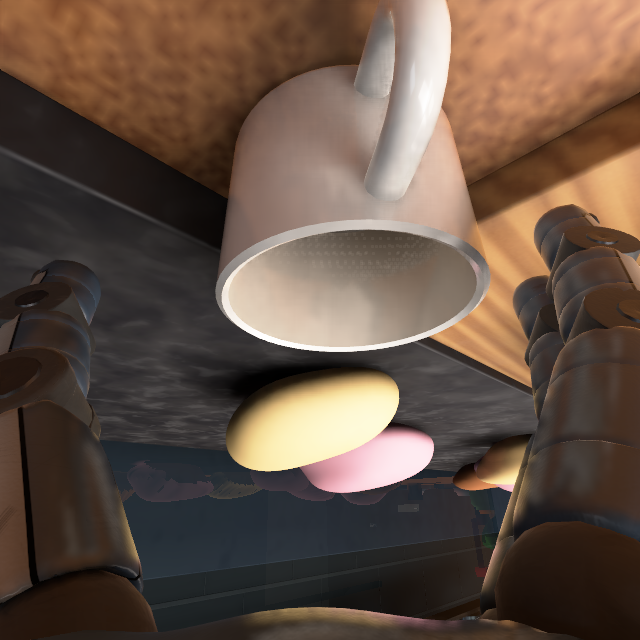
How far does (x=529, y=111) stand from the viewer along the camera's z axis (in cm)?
14.6

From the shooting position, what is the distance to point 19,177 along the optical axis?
5.13 inches

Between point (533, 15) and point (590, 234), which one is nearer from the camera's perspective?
point (590, 234)

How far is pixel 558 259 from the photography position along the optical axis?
0.101 meters

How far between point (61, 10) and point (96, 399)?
1.143 ft

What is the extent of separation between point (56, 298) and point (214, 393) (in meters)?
0.285

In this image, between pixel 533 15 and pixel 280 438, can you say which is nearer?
pixel 533 15

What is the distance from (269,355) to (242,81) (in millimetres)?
185

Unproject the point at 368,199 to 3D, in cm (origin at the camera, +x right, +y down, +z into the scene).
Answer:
(1.2, -3.0, 10.1)

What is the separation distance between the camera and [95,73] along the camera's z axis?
0.130m

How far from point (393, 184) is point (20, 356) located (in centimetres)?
8.8

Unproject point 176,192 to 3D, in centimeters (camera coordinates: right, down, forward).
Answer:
(-5.8, -5.1, 16.3)

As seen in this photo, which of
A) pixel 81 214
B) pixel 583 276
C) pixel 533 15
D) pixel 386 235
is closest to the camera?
pixel 583 276

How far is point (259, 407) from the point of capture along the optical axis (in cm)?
27.6

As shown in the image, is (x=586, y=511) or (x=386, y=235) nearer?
(x=586, y=511)

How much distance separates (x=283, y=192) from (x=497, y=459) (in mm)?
640

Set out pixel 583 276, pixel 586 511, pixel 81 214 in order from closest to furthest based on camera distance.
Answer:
pixel 586 511 → pixel 583 276 → pixel 81 214

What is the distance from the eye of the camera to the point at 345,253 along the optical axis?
0.639 ft

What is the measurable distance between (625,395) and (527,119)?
132 millimetres

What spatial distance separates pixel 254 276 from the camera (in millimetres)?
164

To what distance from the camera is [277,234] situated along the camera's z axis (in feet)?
0.338

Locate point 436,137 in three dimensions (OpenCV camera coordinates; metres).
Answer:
(0.035, -0.055, 0.123)

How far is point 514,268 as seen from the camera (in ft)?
0.663
